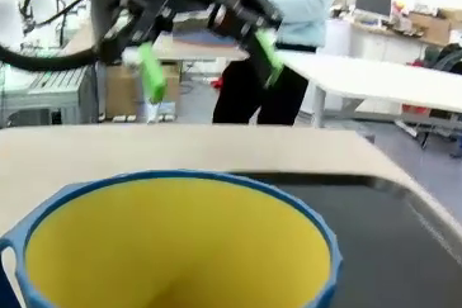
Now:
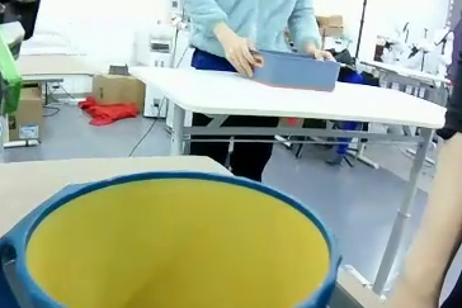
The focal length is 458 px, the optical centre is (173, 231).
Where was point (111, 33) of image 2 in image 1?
hidden
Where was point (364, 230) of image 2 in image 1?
out of view
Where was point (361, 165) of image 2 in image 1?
out of view
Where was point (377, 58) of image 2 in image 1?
out of view
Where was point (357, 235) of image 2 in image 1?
out of view
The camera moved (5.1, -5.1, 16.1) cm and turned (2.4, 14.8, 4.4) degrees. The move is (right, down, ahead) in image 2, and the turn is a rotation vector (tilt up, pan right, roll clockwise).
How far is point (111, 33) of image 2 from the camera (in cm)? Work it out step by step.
Same point in image 1: hidden, so can't triangulate
Depth ≈ 380.7 cm
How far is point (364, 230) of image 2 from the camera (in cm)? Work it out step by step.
Same point in image 1: out of view, so can't triangulate
Depth ≈ 245.4 cm
